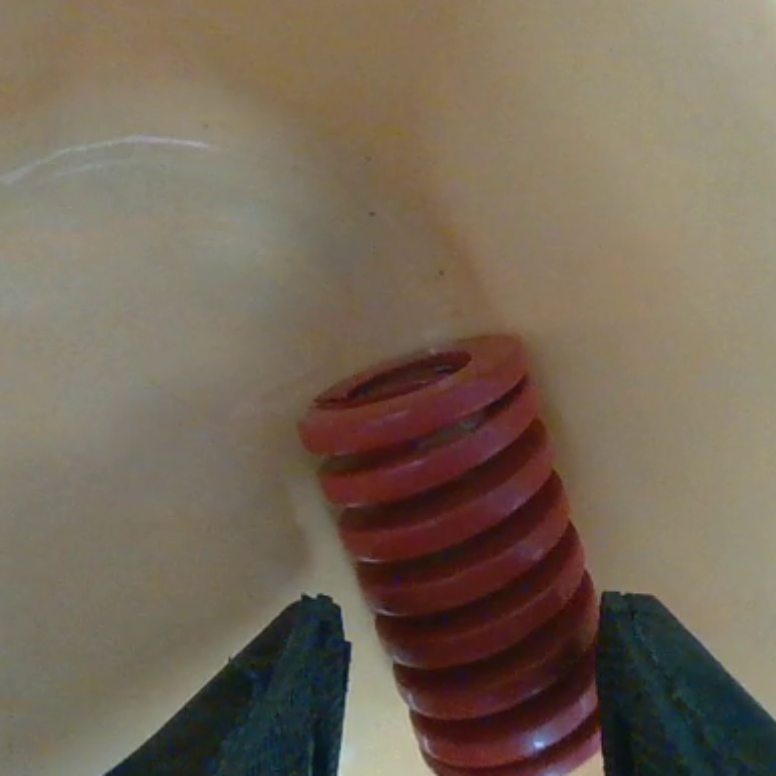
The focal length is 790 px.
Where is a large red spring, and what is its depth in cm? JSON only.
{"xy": [458, 534], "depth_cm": 9.3}
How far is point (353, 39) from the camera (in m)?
0.09
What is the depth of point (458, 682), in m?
0.10
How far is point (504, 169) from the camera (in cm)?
10.0
